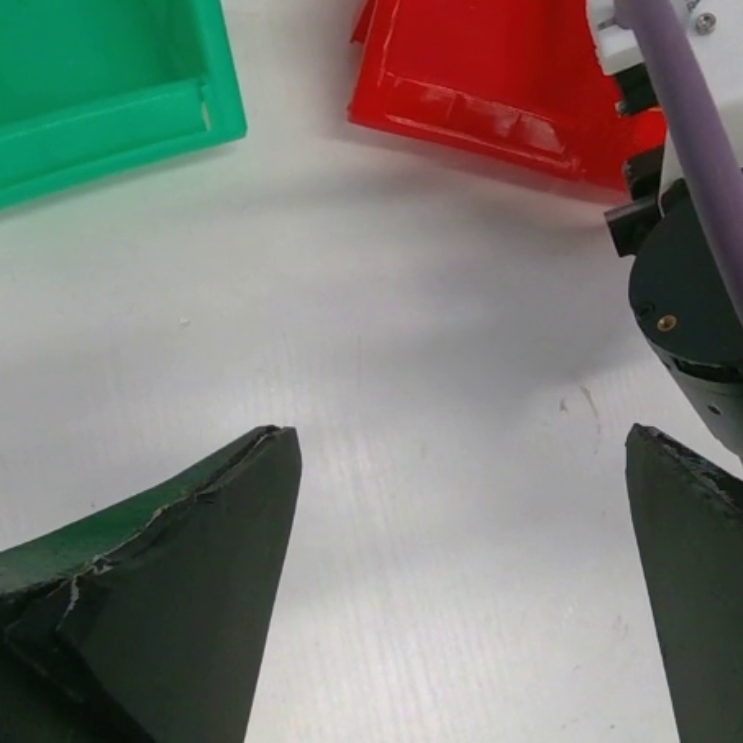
Q: Please estimate how far the red tray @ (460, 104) lies ahead of the gripper tips along its pointing axis. Report lengths in inches.
A: 8.3
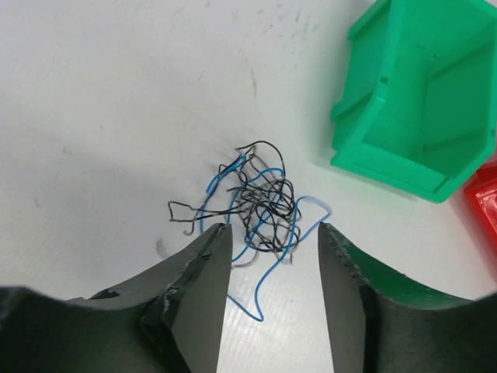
Q: Please estimate how far the green bin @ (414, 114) lies ahead of the gripper tips along its pointing axis. Report lengths in inches.
A: 8.2
